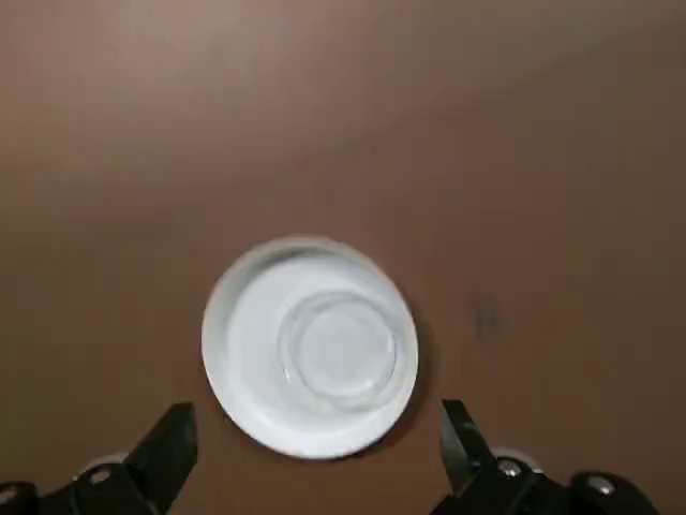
Input: What's the spatial distance between point (132, 25) and the white disc near (241, 354)?
[A] 151 mm
[B] 446 mm
[C] 310 mm
[D] 216 mm
Output: C
Input: What depth would a depth sensor at the camera report for the white disc near (241, 354)?
[A] 751 mm
[B] 376 mm
Output: B
Input: Would point (25, 407) be more than 330 mm from the camera in this shot?
[A] No
[B] Yes
Output: B
Input: Point (25, 407) is how far from point (235, 317)?
[A] 261 mm
[B] 536 mm
Output: A
Input: Which lies at a shorter distance from the camera: point (138, 283) or point (318, 18)?
[A] point (318, 18)
[B] point (138, 283)
Output: A
Input: From the camera, how far is point (402, 204)?
[A] 168 mm
[B] 341 mm
[C] 83 mm
Output: B
Input: Depth to point (560, 350), please.
[A] 1361 mm
[B] 330 mm
[C] 848 mm
[D] 529 mm
Output: B
